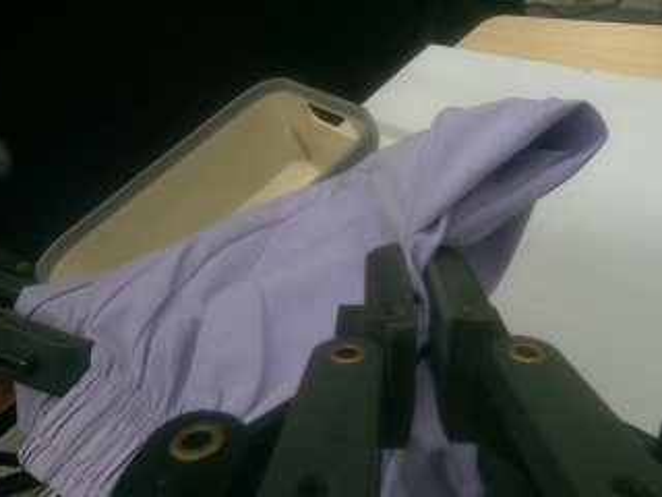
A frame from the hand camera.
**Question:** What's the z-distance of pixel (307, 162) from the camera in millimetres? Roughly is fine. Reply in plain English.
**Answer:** Its depth is about 469 mm.

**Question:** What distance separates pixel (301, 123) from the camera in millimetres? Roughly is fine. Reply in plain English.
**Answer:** It's 434 mm away.

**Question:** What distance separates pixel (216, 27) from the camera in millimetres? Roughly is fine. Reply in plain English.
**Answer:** Depth: 884 mm.

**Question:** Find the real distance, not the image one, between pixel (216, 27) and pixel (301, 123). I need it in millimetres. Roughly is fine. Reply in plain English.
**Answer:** Roughly 575 mm in a straight line.

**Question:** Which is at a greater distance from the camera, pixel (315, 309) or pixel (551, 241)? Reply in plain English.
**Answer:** Pixel (551, 241) is further away.

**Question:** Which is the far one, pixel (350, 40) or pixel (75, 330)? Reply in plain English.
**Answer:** It would be pixel (350, 40).

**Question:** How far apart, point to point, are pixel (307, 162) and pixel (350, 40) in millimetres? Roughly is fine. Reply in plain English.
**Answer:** Roughly 815 mm in a straight line.

